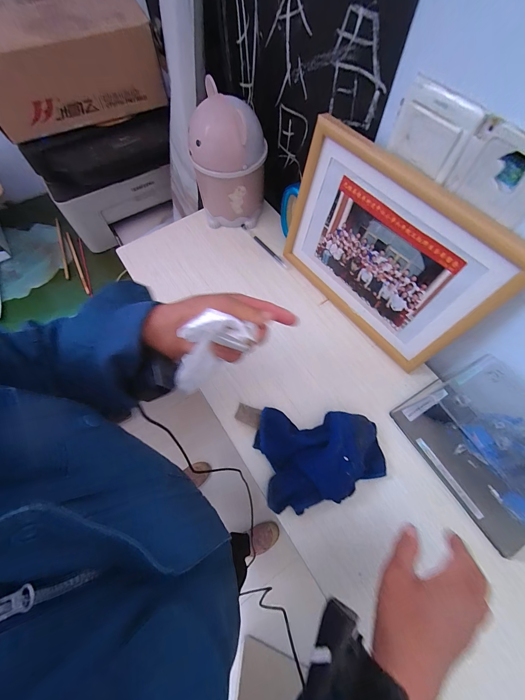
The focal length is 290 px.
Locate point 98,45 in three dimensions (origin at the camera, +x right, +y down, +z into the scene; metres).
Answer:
(-0.277, -0.512, 0.481)

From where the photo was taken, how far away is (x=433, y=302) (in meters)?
0.380

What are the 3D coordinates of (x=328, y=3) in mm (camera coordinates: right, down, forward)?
(78, -405, 336)

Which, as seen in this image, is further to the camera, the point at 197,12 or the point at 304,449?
the point at 197,12

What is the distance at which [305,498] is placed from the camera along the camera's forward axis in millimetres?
364

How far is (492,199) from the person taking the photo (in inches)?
11.60

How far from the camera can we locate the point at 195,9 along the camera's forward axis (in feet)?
1.523

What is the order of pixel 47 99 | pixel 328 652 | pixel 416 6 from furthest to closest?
pixel 47 99 > pixel 416 6 > pixel 328 652

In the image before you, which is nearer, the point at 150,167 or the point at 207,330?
the point at 207,330

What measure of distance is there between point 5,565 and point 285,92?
2.033 feet

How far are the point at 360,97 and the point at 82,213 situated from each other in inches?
25.30

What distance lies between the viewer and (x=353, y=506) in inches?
15.36

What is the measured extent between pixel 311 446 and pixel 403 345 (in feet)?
0.719

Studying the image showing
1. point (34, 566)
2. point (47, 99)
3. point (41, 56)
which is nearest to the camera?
point (34, 566)

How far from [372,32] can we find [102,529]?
51.5cm

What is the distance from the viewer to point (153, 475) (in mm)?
268

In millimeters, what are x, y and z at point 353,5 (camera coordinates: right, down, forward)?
(99, -373, 311)

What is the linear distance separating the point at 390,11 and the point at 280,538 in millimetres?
1325

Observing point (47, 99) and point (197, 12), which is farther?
point (47, 99)

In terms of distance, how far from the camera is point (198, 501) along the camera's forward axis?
0.966 ft

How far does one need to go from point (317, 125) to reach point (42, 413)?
0.448 metres

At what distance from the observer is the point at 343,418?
0.391 meters

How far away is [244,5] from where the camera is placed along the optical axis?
43.2 centimetres
